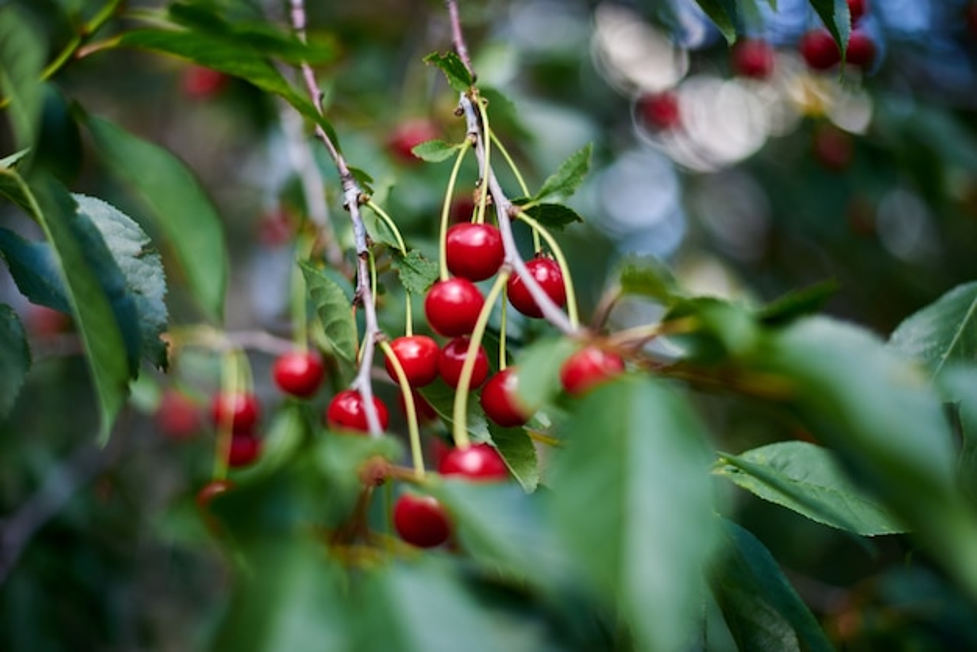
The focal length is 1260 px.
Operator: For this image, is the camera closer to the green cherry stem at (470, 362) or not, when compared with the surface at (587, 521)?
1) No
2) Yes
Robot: 1) No
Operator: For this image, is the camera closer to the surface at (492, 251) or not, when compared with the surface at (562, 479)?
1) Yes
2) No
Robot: 2) No
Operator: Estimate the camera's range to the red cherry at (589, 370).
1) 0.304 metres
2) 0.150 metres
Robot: 1) 0.304 metres
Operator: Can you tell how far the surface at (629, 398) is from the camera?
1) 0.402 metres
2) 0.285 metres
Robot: 2) 0.285 metres
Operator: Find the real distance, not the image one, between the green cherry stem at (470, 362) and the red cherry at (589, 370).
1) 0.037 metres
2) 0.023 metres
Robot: 1) 0.037 metres
